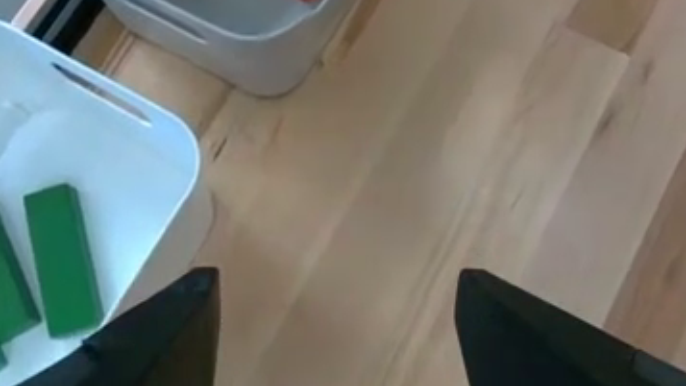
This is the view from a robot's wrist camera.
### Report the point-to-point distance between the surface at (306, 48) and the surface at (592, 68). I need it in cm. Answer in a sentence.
The 3D distance between the surface at (306, 48) and the surface at (592, 68) comes to 15.6cm.

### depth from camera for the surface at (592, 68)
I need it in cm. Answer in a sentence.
The photo places the surface at (592, 68) at a depth of 34.3cm.

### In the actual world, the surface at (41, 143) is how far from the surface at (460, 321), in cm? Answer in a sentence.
Measured point to point, the surface at (41, 143) and the surface at (460, 321) are 28.9cm apart.

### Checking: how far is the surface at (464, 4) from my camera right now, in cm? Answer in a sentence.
The surface at (464, 4) is at a depth of 35.3cm.

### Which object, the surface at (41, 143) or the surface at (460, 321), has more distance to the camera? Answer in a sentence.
Of the surface at (41, 143) and the surface at (460, 321), the more remote from the camera is the surface at (41, 143).

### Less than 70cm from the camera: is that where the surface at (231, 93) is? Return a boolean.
true

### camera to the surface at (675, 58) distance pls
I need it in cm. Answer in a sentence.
Relative to the camera, the surface at (675, 58) sits at a depth of 34.5cm.

